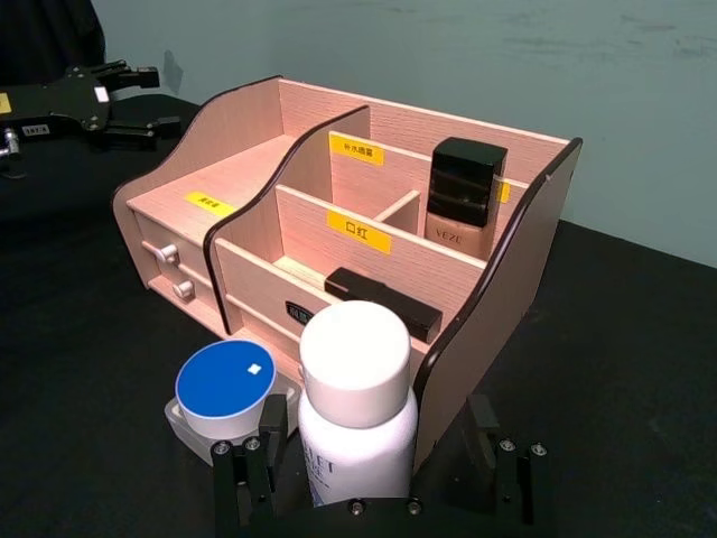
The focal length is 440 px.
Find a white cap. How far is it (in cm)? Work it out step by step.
Pixel: (354, 348)
Edges: (355, 300), (355, 427)
Apparent size = 427 - 300 = 127 px
Physical size ~ 4.1 cm
Depth = focal length * physical size / apparent size = 440 * 4.1 / 127 = 14.2 cm
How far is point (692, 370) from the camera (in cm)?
30.1
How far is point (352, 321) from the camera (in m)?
0.148
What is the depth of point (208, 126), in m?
0.373
